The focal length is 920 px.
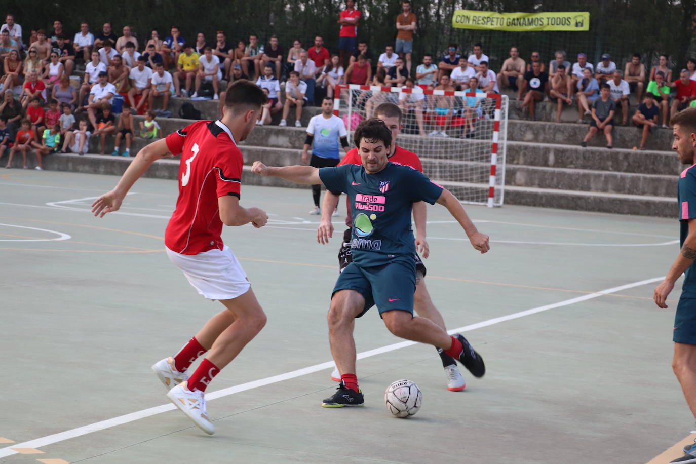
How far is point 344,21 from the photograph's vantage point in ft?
88.1

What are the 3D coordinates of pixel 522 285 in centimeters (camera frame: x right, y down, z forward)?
(204, 63, 1074)

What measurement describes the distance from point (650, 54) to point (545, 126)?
12.5 feet

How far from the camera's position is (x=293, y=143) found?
2605 centimetres

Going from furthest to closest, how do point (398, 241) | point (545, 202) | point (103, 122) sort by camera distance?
1. point (103, 122)
2. point (545, 202)
3. point (398, 241)

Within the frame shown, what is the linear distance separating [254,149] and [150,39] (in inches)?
294

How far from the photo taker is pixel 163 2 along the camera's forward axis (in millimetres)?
30875

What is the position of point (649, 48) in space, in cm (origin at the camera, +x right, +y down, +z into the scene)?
(837, -509, 2556)

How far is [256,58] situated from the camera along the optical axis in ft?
89.8

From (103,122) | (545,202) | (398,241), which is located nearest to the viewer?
(398,241)

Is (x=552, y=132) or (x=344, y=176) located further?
(x=552, y=132)

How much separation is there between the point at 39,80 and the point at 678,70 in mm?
18279

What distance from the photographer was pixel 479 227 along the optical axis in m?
16.8

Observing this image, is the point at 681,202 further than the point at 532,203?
No

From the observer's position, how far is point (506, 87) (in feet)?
85.0

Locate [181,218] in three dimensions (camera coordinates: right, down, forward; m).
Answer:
(-0.94, -0.08, 5.18)

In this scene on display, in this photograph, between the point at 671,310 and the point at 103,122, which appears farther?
the point at 103,122

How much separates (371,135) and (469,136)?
18803mm

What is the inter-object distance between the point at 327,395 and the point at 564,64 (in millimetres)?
20504

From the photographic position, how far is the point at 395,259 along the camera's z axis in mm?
5809

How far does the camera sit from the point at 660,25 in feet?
83.6

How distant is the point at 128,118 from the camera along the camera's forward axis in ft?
85.7

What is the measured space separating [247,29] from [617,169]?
1332cm
